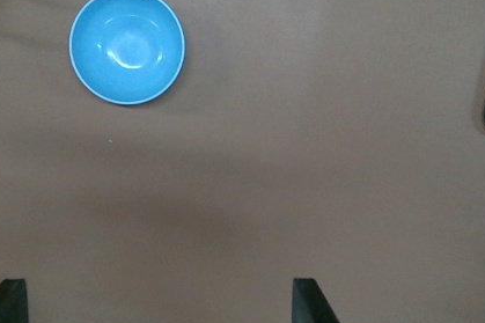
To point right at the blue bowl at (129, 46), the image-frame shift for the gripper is up.
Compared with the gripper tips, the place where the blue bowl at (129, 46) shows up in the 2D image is higher.
